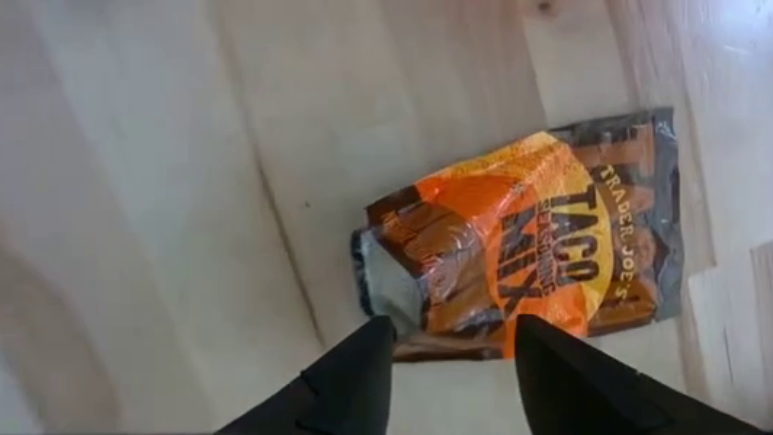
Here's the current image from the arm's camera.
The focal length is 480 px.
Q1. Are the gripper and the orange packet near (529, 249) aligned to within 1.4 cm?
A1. no

